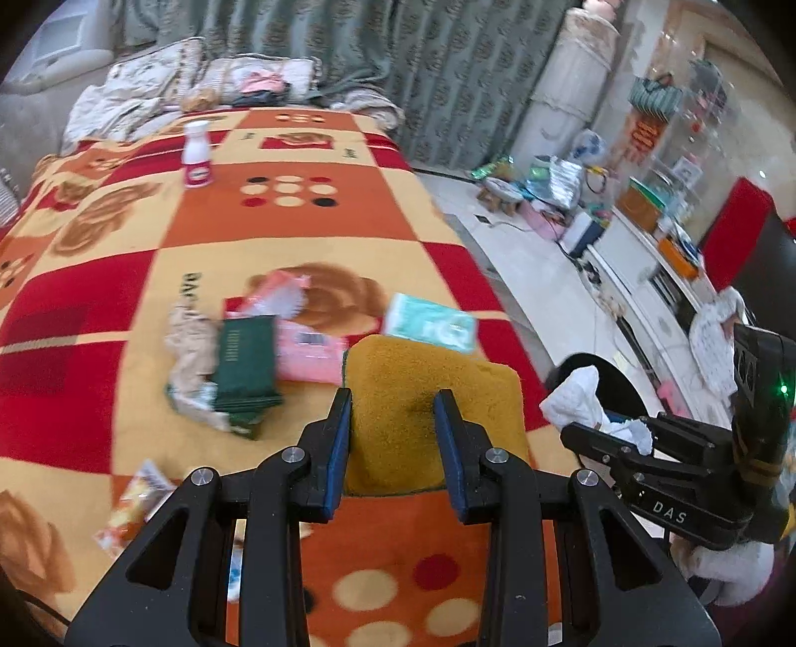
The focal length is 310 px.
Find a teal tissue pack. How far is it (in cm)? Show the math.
Location: (430, 322)
Opposite edges: (386, 312), (476, 333)
Size in the image = sqrt((476 - 386)^2 + (333 - 312)^2) = 92 px
Actual size ≈ 8.2 cm
Distance = focal length * actual size / size in the image = 310 * 8.2 / 92 = 27.6 cm
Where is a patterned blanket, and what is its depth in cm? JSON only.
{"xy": [308, 229], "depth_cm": 35.7}
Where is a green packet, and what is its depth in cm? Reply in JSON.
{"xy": [247, 358], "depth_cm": 19.9}
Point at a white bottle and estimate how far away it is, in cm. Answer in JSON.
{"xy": [197, 154], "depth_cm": 34.1}
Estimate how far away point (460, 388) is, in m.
0.13
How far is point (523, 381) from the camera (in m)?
0.29
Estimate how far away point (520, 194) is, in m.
1.75
